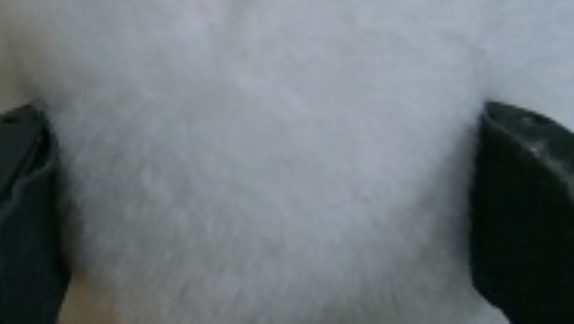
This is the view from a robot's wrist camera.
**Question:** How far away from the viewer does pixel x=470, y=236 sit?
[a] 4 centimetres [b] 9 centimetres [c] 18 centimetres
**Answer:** [b] 9 centimetres

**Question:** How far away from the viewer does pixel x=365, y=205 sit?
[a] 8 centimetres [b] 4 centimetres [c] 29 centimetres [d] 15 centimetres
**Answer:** [a] 8 centimetres

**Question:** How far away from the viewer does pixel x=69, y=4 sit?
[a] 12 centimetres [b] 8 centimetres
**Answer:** [b] 8 centimetres

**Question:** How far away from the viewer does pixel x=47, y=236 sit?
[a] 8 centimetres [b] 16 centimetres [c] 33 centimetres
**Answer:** [a] 8 centimetres

